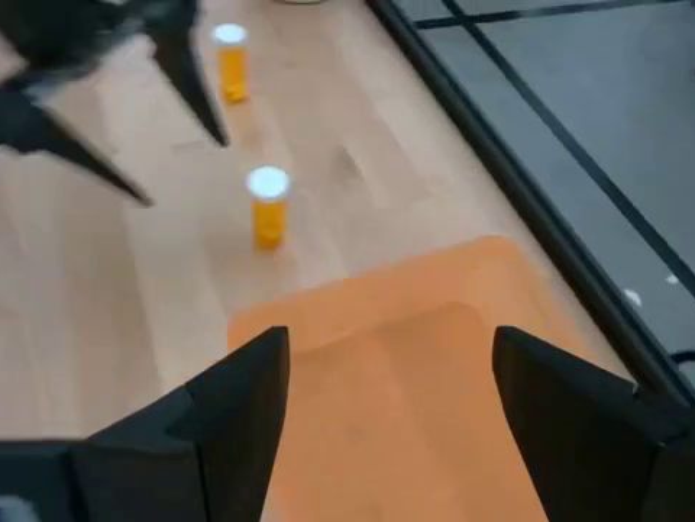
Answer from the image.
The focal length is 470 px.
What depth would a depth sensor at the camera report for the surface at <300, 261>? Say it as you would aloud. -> thirteen inches
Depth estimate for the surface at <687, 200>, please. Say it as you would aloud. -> sixty-four inches
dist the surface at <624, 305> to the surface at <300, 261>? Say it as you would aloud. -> nine inches
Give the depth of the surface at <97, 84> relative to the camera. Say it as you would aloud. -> sixteen inches
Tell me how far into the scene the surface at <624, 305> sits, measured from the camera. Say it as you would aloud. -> thirteen inches
